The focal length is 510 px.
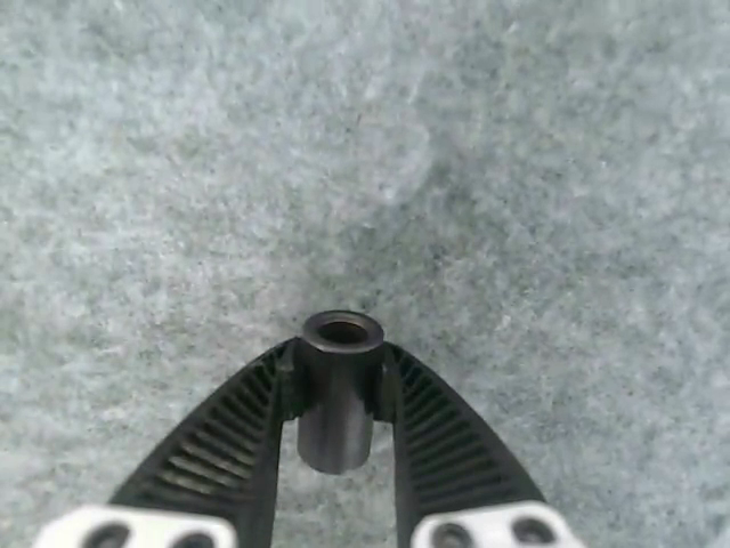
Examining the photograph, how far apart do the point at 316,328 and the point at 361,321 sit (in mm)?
11

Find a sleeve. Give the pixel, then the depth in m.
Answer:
(340, 403), 0.114 m

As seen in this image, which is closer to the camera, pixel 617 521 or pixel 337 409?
pixel 337 409

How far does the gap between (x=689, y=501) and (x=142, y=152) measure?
172 millimetres

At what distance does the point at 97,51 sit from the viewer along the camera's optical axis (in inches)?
4.82

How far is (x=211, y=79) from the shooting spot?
124 mm

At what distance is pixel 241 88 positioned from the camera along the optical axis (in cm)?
12.5

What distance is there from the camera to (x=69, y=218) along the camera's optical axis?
0.416 ft

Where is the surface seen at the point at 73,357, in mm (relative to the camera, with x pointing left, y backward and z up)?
(77, -130, -21)

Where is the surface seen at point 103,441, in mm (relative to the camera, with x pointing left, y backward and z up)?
(70, -133, -43)

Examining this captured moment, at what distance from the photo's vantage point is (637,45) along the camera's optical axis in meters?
0.126

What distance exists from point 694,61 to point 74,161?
6.07 inches

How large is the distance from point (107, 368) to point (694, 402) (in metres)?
0.154

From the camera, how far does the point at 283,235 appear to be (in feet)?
0.423

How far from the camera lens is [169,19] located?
0.401ft

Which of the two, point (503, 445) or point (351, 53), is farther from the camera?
point (351, 53)

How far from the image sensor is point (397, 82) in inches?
4.92
